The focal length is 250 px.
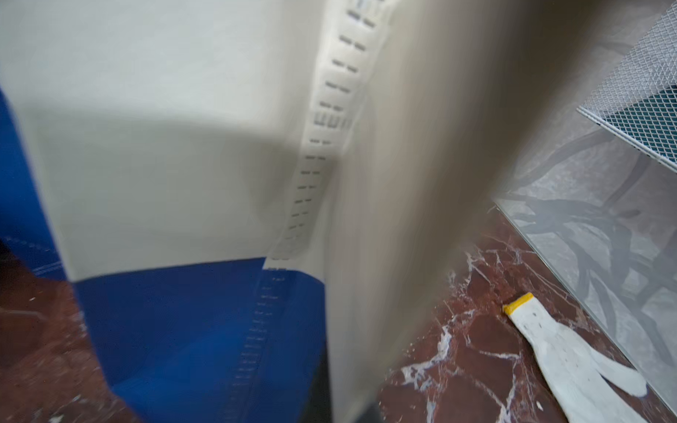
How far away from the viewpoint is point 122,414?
18.9 cm

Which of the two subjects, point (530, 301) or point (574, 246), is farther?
point (574, 246)

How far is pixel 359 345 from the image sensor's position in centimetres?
6.5

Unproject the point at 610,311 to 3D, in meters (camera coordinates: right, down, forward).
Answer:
(0.481, 0.166, 0.430)

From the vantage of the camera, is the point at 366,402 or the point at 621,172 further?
the point at 621,172

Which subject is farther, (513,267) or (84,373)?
(513,267)

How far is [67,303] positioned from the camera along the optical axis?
222 mm

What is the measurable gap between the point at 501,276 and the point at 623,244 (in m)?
0.234

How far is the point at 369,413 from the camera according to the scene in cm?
6.1

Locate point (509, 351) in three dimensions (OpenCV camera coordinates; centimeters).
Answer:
(21.6, 16.5, 30.9)

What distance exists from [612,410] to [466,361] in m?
0.184

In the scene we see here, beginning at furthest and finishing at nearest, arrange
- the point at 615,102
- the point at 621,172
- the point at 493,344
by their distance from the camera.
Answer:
the point at 621,172 > the point at 615,102 > the point at 493,344

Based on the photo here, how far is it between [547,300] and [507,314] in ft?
0.338

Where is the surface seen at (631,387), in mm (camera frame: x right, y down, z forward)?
(380, 213, 316)

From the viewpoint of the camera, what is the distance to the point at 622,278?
16.38 inches

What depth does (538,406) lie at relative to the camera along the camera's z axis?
0.904 feet

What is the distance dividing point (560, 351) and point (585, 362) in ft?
0.123

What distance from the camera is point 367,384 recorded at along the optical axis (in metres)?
0.066

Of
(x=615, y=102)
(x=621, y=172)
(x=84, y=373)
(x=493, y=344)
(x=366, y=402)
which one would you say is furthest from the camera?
(x=621, y=172)

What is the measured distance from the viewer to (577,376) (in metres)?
0.303

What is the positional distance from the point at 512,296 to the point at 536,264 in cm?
11.3

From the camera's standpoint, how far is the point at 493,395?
0.269m

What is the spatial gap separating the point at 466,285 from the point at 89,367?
1.369 feet
